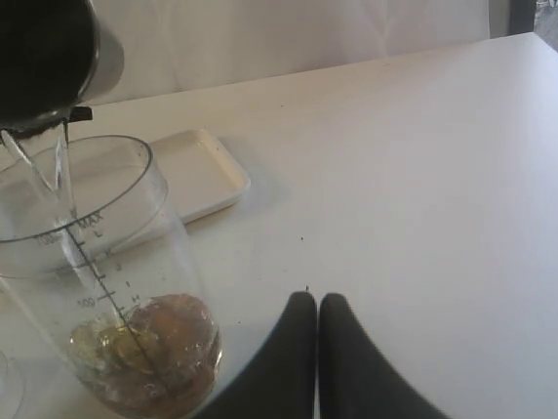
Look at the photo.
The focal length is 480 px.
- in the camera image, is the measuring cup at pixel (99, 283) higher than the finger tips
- yes
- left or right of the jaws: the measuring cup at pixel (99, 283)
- left
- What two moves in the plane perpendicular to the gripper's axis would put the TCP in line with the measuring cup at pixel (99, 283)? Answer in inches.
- left: 3.6 inches, down: 1.1 inches
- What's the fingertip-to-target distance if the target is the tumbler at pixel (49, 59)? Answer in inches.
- around 6.8 inches
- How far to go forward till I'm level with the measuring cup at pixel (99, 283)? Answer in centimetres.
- around 8.6 centimetres
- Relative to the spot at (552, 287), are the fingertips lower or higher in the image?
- lower
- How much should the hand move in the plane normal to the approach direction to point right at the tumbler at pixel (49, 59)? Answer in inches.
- left: 4.4 inches, up: 2.5 inches
